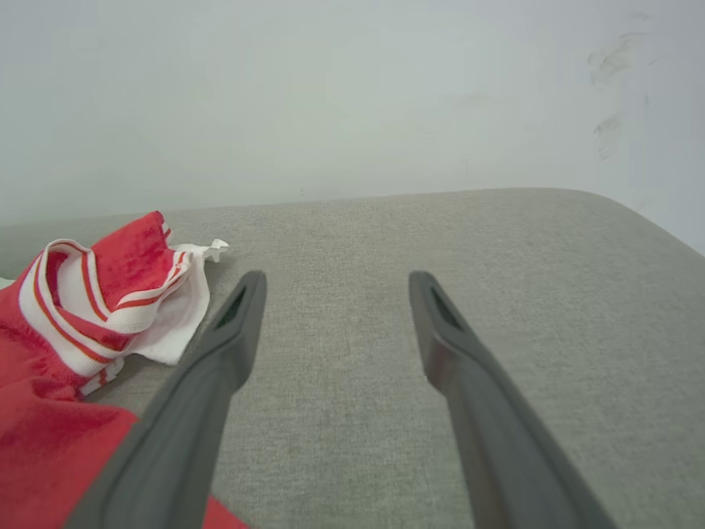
(1) Check: pixel 500,395 nearer than 0.028 m to camera?
Solution: No
(2) closer one? pixel 381,175 / pixel 87,340
Solution: pixel 87,340
(3) For this image, is the camera closer to pixel 354,271 or not, when compared with pixel 304,57?
Solution: Yes
(4) How far is pixel 354,271 away from pixel 63,105 in meters? Leave out the unit.
Solution: 0.512
(5) Depth estimate for pixel 63,105, please. Measure in meters. Leave out the unit.
Solution: 0.473
(6) Let me know the depth of pixel 535,49. Measure in meters. Leave out the unit.
Solution: 0.489
(7) Judging from the image, how far is pixel 500,395 from pixel 535,49 in meters? Leave out the unit.
Solution: 0.570
